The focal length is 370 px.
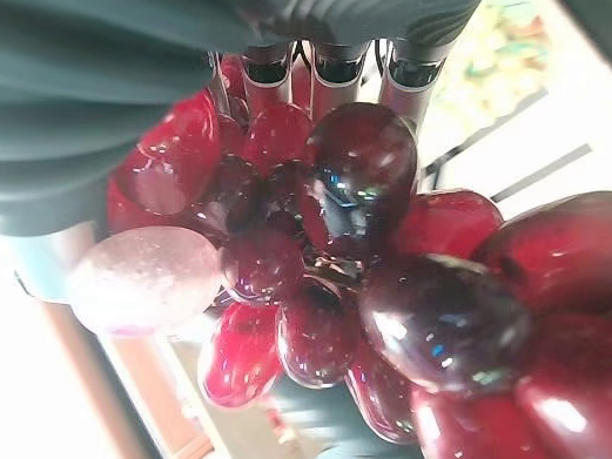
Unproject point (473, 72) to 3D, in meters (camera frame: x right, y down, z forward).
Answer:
(0.168, -0.155, 0.382)

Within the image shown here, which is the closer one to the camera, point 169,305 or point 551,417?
point 551,417

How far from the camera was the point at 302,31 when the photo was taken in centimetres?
7.9

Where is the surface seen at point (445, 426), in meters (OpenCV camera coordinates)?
(0.025, 0.035, 0.064)

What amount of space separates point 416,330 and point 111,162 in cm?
5.9

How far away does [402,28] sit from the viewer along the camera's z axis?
0.083m

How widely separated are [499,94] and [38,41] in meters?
0.424

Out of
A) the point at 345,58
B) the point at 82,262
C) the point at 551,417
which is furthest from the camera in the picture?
the point at 345,58

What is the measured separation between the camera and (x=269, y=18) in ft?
0.228

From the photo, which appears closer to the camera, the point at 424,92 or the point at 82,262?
the point at 82,262

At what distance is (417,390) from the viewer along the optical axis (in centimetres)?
7.0

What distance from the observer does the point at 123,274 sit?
0.076 meters

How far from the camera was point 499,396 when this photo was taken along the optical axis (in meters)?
0.061

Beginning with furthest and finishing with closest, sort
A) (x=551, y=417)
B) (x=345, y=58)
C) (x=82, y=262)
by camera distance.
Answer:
1. (x=345, y=58)
2. (x=82, y=262)
3. (x=551, y=417)

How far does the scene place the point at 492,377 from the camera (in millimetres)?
59

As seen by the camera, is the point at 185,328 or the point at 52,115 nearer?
the point at 52,115

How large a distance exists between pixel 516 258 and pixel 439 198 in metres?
0.022

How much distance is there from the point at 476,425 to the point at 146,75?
75 mm

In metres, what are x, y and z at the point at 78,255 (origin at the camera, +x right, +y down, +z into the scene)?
(-0.048, 0.006, 0.078)

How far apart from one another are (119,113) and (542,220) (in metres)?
0.071

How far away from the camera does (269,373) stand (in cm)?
9.5

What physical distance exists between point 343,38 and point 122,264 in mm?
67

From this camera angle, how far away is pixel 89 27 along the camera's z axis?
48 mm
